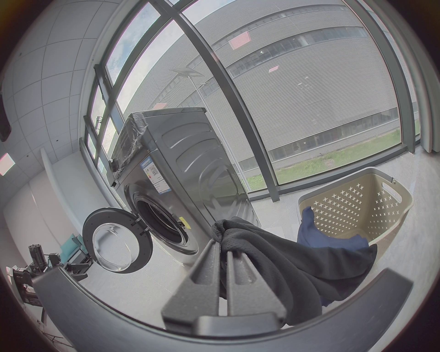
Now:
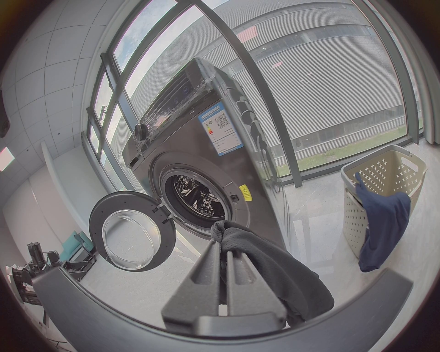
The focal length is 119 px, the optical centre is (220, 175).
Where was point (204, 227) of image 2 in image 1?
[172, 240]
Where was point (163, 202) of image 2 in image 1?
[140, 217]
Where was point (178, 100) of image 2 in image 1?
[126, 150]
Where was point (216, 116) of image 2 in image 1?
[149, 166]
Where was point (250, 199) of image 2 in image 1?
[189, 227]
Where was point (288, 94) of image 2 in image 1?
[264, 108]
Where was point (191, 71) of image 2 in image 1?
[128, 128]
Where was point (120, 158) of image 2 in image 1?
hidden
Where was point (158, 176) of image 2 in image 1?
[131, 198]
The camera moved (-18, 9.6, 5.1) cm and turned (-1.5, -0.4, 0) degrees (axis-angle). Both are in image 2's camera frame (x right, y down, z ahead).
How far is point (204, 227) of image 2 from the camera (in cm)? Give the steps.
In image 1: (172, 240)
Lens distortion: too large to triangulate
Depth by eye: about 52.5 cm
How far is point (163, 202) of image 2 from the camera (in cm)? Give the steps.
In image 1: (140, 217)
Lens distortion: too large to triangulate
Depth by eye: about 55.1 cm
